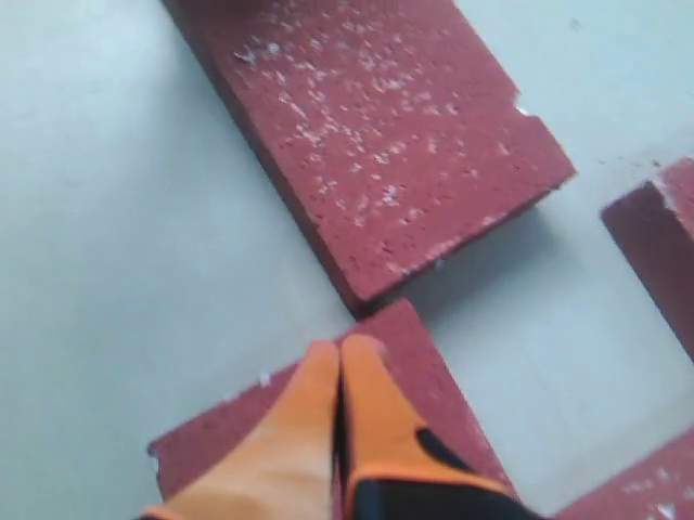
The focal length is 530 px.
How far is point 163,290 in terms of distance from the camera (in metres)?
0.263

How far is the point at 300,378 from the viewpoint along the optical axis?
0.312 feet

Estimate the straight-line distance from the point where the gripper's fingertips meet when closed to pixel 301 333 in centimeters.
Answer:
14.5

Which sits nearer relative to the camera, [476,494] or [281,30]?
[476,494]

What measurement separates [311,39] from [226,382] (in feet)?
0.545

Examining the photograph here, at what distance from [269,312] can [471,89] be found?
143 mm

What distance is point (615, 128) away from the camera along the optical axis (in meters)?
0.308

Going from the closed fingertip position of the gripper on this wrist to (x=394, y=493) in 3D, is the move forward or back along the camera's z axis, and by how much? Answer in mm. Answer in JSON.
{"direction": "back", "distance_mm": 57}

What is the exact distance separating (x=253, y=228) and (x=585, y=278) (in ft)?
0.575

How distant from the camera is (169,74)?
29.5 cm

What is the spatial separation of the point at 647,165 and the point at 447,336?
15.3cm

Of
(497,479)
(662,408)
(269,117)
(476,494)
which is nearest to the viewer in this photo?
(476,494)

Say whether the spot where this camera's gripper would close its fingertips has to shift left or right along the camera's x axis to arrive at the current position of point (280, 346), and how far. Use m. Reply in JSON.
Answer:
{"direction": "left", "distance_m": 0.031}

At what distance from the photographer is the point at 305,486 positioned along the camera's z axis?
6.4cm

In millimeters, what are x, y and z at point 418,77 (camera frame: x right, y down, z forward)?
(33, -74, 245)

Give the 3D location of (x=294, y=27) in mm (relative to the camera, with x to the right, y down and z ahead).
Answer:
(-24, -98, 250)

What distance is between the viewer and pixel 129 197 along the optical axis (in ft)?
0.901

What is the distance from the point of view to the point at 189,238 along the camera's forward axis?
0.271m

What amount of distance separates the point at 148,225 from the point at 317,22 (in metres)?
0.130

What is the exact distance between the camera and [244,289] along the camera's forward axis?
266mm

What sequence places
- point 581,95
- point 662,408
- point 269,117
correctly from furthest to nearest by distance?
1. point 581,95
2. point 662,408
3. point 269,117

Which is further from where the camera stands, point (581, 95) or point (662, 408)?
point (581, 95)

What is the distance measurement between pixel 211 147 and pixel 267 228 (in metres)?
0.054

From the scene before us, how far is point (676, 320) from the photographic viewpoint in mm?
273

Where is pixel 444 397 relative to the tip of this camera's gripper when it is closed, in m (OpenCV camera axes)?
(0.040, 0.032, 0.094)

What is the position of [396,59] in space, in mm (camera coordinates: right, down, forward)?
(23, -83, 247)

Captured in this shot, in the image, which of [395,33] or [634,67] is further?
[634,67]
